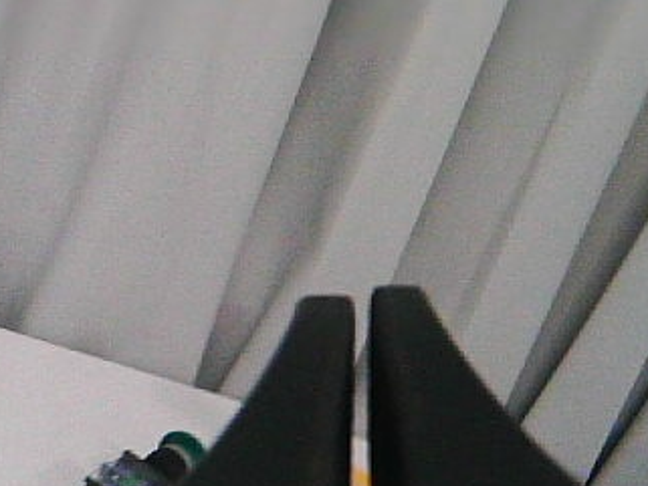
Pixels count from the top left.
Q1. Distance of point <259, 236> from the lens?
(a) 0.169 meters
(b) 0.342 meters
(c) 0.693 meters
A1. (c) 0.693 meters

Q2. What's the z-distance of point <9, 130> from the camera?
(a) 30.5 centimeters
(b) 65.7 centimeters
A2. (b) 65.7 centimeters

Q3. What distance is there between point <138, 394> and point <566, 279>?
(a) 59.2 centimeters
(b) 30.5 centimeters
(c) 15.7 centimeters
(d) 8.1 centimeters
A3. (b) 30.5 centimeters

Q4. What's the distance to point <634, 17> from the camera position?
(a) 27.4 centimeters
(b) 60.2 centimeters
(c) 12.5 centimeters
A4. (b) 60.2 centimeters

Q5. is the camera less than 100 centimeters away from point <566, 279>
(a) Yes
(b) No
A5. (a) Yes

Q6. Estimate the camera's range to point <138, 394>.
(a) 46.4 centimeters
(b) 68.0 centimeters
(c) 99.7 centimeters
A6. (b) 68.0 centimeters

